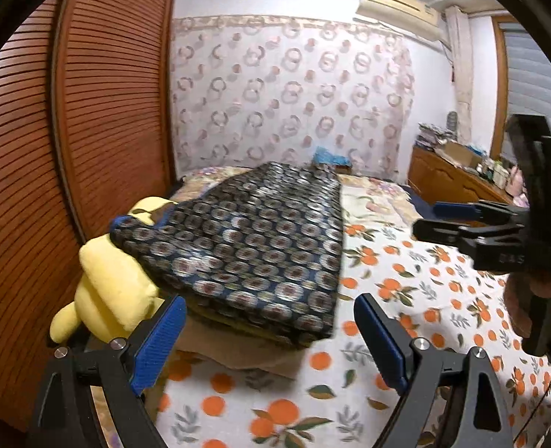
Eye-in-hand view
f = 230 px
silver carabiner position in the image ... Not in the image.
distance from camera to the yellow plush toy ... 28 cm.
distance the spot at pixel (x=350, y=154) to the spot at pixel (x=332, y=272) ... 195 cm.
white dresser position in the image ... No white dresser visible.
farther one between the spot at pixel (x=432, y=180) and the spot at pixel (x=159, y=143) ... The spot at pixel (x=432, y=180).
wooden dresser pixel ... (x=453, y=180)
